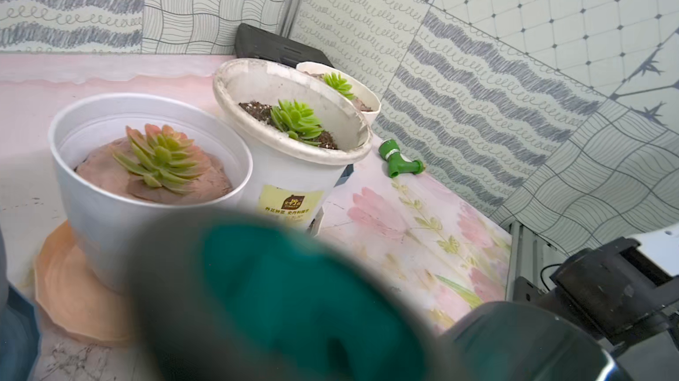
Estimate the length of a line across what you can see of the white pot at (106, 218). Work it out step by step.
True size ≈ 13.0 cm
Edges: (67, 218), (208, 113)
Size in the image = √((208 - 67)² + (218 - 113)²) = 176 px
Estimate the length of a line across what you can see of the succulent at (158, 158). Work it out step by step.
True size ≈ 4.2 cm
Edges: (143, 180), (178, 132)
Size in the image = √((178 - 143)² + (180 - 132)²) = 59 px
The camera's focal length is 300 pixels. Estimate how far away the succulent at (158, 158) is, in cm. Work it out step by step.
Depth = focal length · true size / size in the image = 300 · 4.2 / 59 = 21.4 cm
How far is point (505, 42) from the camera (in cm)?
57.1
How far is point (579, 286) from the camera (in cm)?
31.2
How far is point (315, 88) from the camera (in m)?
0.368
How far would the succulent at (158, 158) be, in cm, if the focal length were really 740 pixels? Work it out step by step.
Depth = focal length · true size / size in the image = 740 · 4.2 / 59 = 52.7 cm
